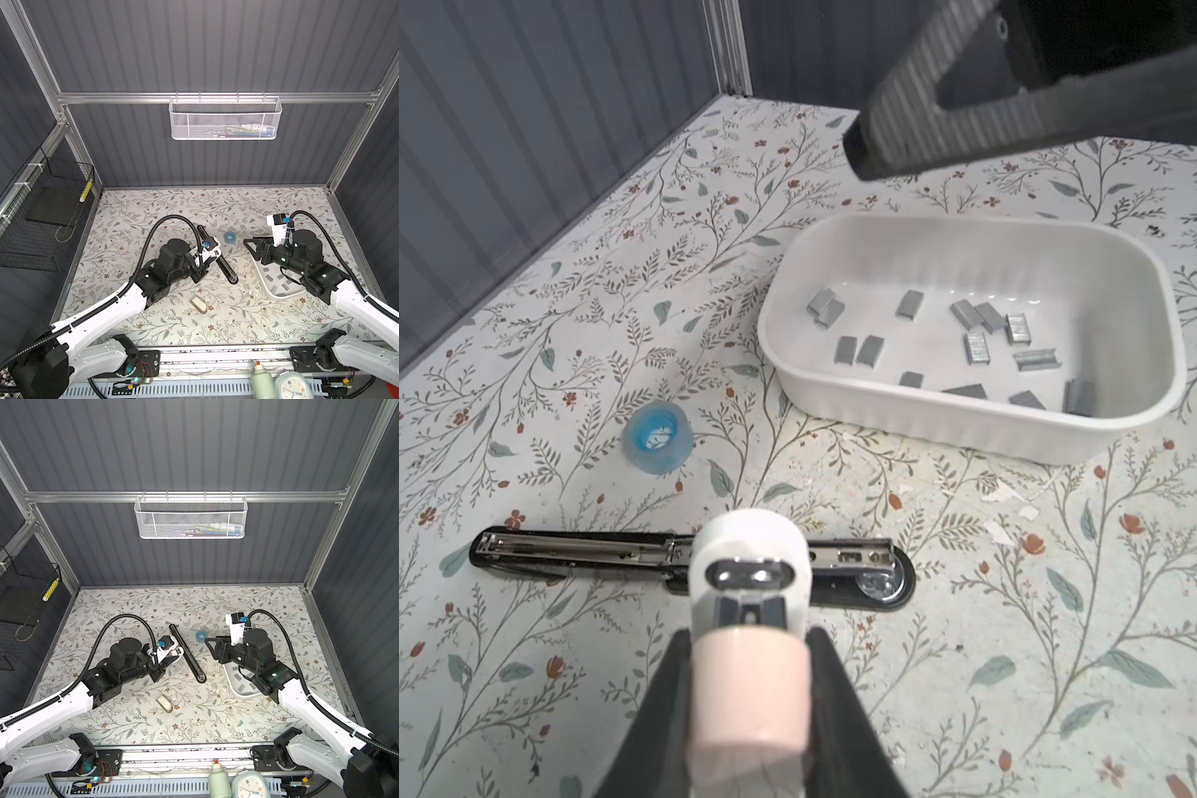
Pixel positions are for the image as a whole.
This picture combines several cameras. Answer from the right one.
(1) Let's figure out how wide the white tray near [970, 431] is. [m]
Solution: 0.166m
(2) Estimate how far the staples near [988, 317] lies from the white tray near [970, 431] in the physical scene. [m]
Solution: 0.122m
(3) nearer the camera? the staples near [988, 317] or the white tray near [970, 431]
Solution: The white tray
